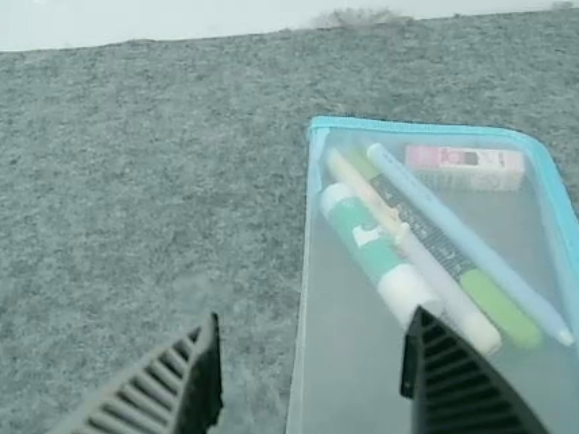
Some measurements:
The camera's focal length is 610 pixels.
Do you think the surface at (238, 406) or the surface at (29, 267) is closer to the camera? Answer in JSON.
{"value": "surface at (238, 406)"}

How far are the surface at (126, 379) and the surface at (271, 330) from each other (mm)? Answer in JSON.
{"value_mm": 143}

Give the depth of the surface at (271, 330) relative to the camera. Report lengths in mm. Answer in JSON.
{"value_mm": 242}

Need depth of the surface at (300, 252) from the camera. Report lengths in mm. Answer in JSON.
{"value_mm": 268}

Compute the depth of the surface at (53, 100) in camera coordinates. Report lengths in mm. Answer in JSON.
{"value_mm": 357}

Nearer to camera: the surface at (126, 379), or the surface at (312, 20)? Answer in JSON.
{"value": "surface at (126, 379)"}

